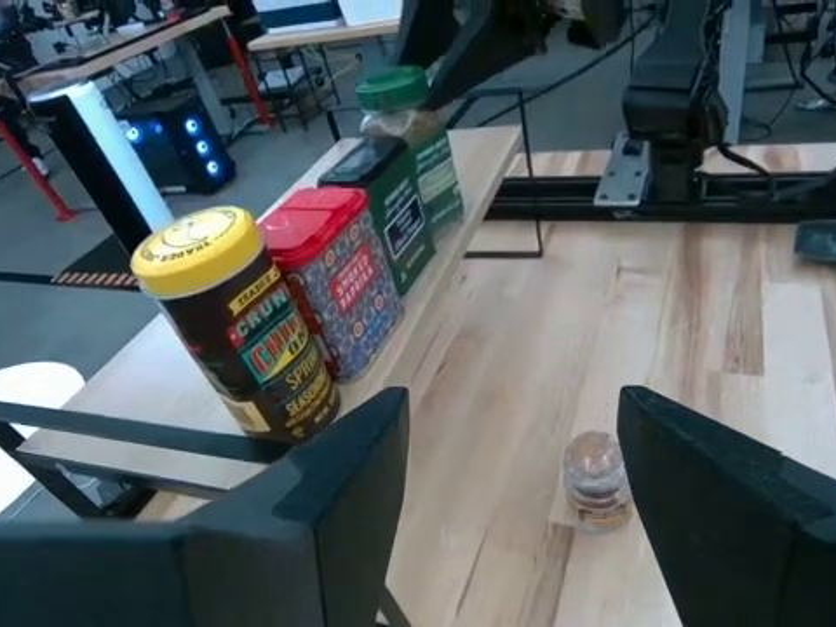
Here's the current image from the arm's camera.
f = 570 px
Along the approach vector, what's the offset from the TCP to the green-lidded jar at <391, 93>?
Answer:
Approximately 26.2 centimetres
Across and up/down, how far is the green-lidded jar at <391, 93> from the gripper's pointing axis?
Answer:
Left 5.8 centimetres, up 6.7 centimetres
